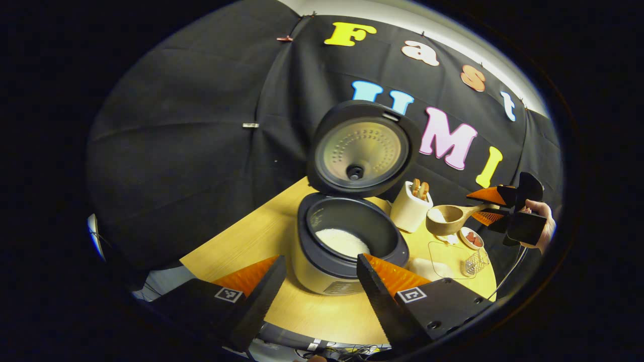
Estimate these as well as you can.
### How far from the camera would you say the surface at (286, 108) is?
82.7 cm

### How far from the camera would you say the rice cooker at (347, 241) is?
38.6 cm

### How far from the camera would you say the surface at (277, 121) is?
85.4 cm

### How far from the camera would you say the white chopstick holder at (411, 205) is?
52.2 cm

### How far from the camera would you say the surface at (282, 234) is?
43.4 cm

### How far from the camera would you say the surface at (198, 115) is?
47.7 cm

